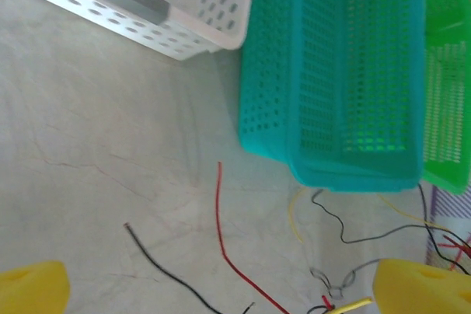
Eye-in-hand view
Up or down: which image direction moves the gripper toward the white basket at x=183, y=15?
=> up
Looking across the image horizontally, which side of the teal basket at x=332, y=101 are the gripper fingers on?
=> left
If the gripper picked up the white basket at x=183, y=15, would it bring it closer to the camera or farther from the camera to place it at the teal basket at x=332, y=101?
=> farther
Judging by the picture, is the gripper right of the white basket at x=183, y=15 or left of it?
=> right
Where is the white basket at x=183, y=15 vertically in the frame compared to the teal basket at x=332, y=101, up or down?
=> up
